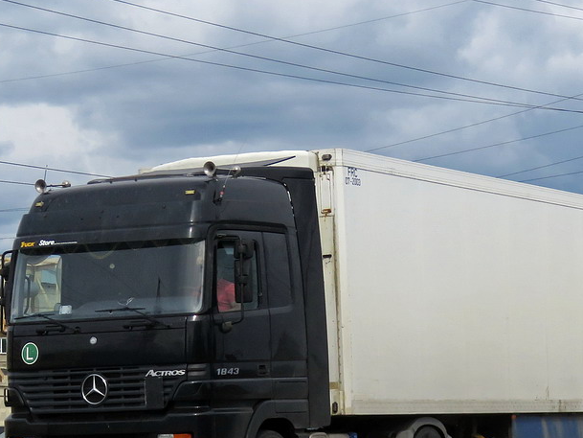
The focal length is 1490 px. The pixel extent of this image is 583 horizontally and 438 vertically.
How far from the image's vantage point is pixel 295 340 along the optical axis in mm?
15244

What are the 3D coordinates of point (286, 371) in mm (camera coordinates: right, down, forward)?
(-48, 1547, 15110)

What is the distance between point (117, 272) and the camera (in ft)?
47.9

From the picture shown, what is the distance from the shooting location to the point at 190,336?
46.4ft

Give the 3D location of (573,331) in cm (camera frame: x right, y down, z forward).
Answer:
(379, 150, 1987)

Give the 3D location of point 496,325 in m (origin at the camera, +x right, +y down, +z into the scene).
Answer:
(2.53, 1.31, 18.32)

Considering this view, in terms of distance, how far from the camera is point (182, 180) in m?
14.9

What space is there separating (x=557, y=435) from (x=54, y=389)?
25.2 ft

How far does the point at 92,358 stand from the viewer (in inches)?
568

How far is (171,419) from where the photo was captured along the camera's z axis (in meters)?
14.2

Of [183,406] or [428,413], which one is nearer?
[183,406]

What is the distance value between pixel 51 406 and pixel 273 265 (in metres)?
2.61

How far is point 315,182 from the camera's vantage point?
1598 cm

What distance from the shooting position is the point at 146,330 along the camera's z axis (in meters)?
14.3

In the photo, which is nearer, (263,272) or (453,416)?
(263,272)

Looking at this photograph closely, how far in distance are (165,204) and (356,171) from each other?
2484mm

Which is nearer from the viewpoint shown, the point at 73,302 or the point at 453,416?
the point at 73,302

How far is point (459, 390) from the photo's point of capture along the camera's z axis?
17.6 m

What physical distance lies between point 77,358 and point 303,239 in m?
2.73

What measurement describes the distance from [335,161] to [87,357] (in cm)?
350

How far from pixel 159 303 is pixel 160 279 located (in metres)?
0.24
